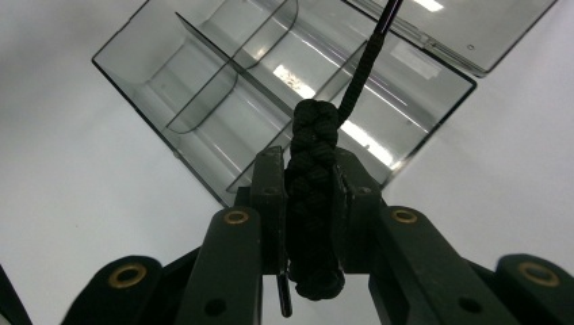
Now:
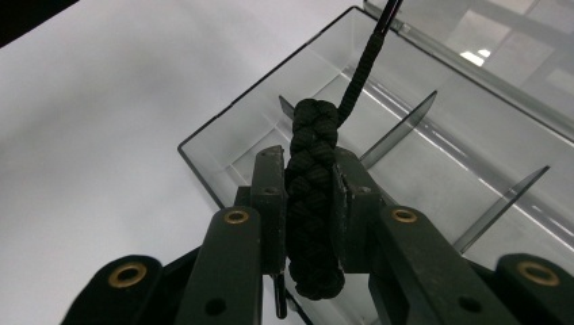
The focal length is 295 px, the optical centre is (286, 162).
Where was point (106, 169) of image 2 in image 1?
[53, 98]
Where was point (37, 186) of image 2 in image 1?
out of view
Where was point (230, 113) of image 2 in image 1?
[130, 27]
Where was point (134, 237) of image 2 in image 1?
[83, 146]
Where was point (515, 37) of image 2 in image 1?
out of view
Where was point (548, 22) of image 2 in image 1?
out of view
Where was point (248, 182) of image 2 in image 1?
[164, 90]
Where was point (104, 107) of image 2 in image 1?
[43, 46]
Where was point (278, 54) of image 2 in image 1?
out of view
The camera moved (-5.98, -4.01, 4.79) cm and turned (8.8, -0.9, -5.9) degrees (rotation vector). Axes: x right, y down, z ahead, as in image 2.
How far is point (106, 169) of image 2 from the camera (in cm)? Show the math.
Same point in image 1: (53, 98)
Lens distortion: small
Corrected for the turn = (53, 98) rotated by (-8.8, 0.9, 5.9) degrees = (72, 122)
Disparity in y = 122 - 169 = -47 px
Pixels from centre = 122 - 162 = -40 px
Depth = (focal length * move down - pixels from centre * move ahead) / disparity = (295 * (-4.01) - (-40) * 4.79) / (-47) = (-1182.95 - (-191.6)) / (-47) = -991.35 / (-47) = 21.1 cm
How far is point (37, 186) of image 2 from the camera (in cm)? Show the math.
Same point in image 1: out of view, so can't triangulate
Depth ~ 21.6 cm
